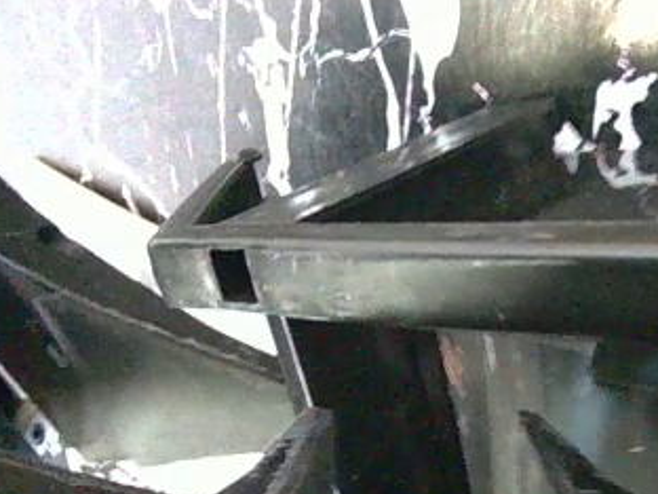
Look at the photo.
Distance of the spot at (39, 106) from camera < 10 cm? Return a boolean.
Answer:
False
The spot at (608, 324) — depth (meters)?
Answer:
0.071
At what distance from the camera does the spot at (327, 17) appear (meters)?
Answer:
0.181
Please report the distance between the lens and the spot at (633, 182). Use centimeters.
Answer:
12.1
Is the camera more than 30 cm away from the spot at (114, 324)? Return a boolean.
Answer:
False
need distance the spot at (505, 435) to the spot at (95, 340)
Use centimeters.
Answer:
9.2
